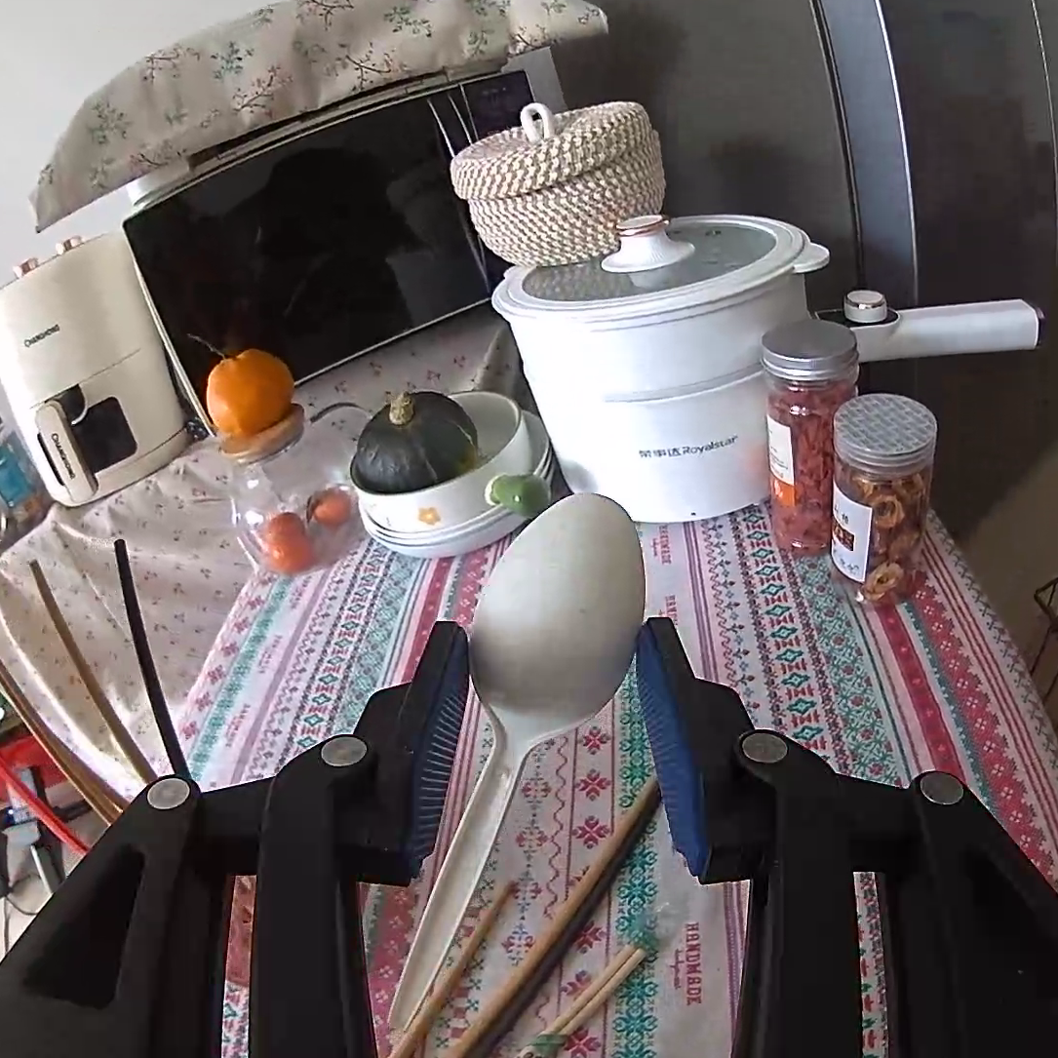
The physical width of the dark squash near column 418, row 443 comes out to 9.5 cm.
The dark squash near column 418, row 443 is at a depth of 44.2 cm.
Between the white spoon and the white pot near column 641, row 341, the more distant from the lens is the white pot.
